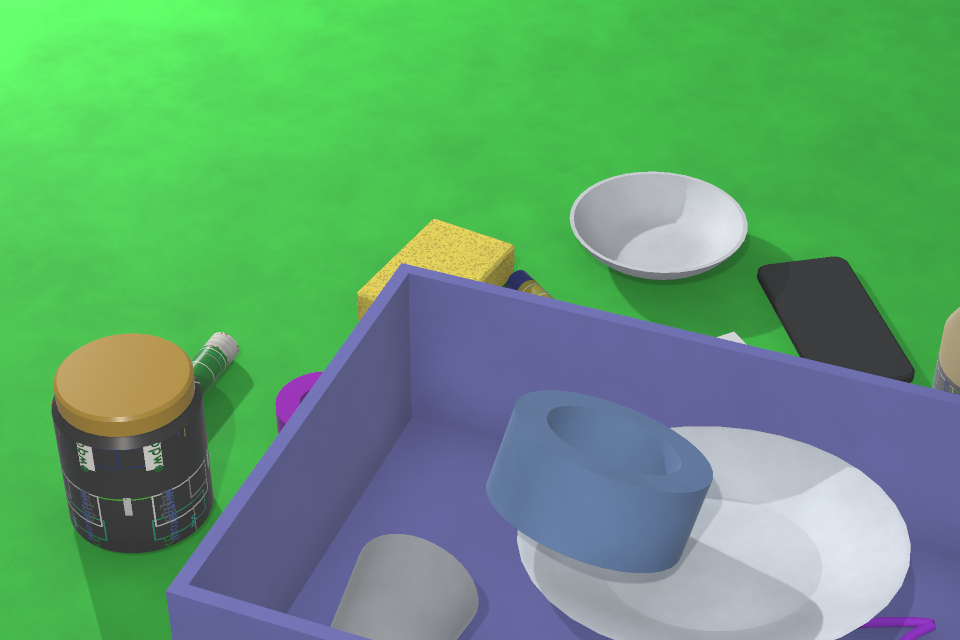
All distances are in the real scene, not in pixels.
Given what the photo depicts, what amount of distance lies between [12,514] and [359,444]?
219 millimetres

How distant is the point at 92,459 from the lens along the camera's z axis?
107.3 centimetres

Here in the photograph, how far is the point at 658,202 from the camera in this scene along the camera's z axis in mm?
1404

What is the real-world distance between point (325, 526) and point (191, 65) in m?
0.600

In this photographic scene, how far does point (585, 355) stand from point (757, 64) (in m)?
0.543

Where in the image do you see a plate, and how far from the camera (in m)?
[750,553], 1.017 m

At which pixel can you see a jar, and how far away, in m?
(132,443), 1.066 m

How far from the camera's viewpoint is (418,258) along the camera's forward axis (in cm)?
130.8

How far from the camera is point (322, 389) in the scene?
41.69 inches

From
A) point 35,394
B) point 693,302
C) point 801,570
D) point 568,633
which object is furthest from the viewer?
point 693,302

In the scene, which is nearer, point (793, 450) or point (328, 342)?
point (793, 450)

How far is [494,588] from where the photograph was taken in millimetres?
1098

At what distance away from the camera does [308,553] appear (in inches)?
43.03

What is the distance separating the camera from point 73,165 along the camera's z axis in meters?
1.459

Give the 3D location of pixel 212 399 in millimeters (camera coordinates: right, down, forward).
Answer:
(-177, 53, 1237)

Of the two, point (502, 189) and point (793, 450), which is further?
point (502, 189)

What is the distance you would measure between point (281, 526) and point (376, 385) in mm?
132

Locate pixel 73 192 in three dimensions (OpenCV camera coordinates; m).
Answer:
(-0.311, -0.097, 1.429)

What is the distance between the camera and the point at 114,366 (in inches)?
43.02
